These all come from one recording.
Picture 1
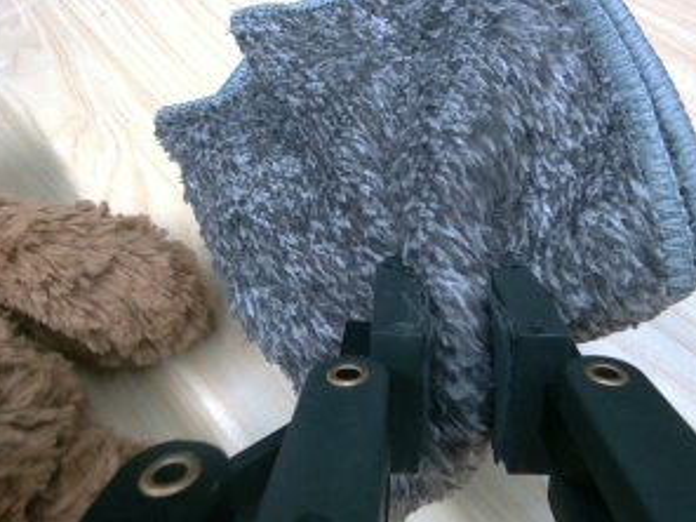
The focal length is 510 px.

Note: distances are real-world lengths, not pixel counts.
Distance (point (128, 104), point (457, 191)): 26 centimetres.
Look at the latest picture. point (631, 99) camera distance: 10 centimetres.
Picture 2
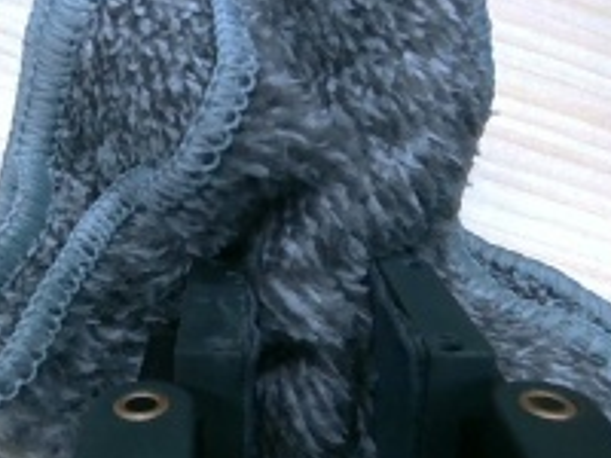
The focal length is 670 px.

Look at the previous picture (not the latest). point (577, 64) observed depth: 11 centimetres.
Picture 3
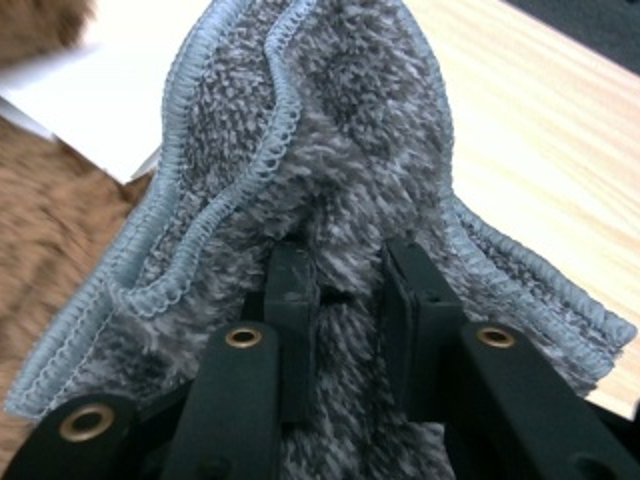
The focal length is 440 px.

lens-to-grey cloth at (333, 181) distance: 9 centimetres.
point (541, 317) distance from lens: 13 centimetres.
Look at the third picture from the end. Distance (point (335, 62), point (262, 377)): 12 centimetres.
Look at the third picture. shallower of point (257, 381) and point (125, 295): Point (257, 381).
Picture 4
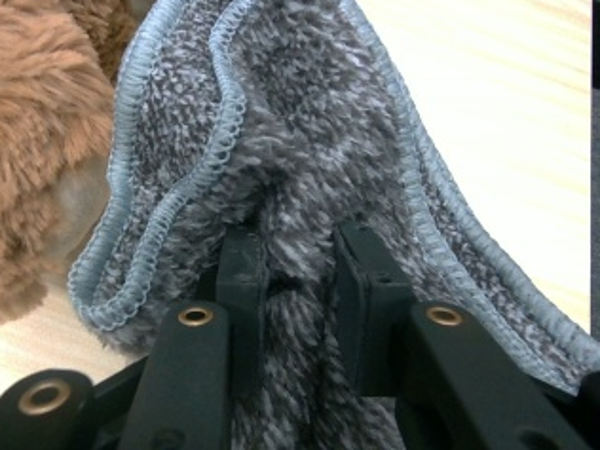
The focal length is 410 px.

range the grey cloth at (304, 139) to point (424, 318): 5 centimetres.
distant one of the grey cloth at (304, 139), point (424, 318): The grey cloth at (304, 139).
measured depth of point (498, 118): 23 centimetres.
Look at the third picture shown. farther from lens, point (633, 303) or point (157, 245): Point (633, 303).
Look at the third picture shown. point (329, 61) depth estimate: 10 centimetres.
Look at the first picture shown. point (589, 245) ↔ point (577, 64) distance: 4 centimetres.
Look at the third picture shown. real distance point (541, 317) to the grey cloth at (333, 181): 8 centimetres.
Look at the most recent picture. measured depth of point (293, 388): 9 centimetres.
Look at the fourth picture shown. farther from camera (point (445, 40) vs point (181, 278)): Point (445, 40).
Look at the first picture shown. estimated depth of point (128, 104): 30 centimetres.
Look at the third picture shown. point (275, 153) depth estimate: 9 centimetres.
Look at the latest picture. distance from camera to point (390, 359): 8 centimetres.
